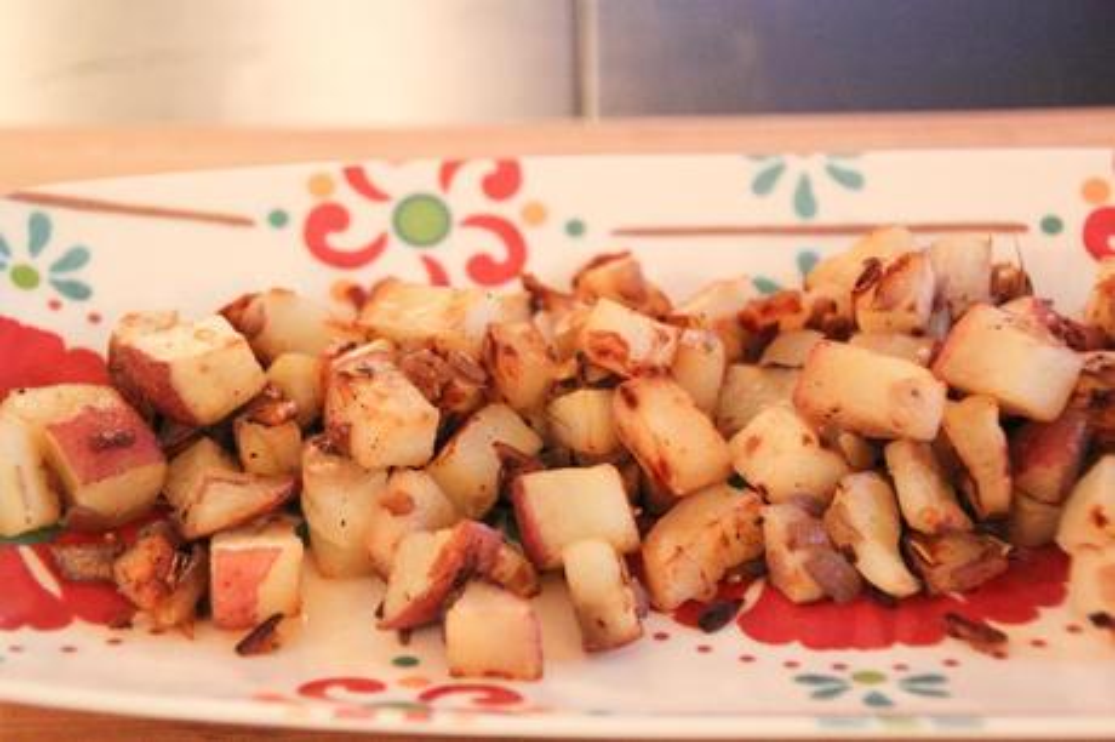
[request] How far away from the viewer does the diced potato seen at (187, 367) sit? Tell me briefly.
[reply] That's 0.394 m.
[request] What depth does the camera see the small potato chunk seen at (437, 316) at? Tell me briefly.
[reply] 0.415 m from the camera.
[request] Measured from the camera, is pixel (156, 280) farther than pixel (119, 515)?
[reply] Yes
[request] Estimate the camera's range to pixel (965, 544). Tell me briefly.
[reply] Roughly 0.375 m.
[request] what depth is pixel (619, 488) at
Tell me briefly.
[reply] 0.379 m from the camera.
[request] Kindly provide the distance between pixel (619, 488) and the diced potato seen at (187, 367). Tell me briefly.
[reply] roughly 0.076 m
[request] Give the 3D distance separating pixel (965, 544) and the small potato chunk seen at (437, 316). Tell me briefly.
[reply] Straight line: 0.103 m.
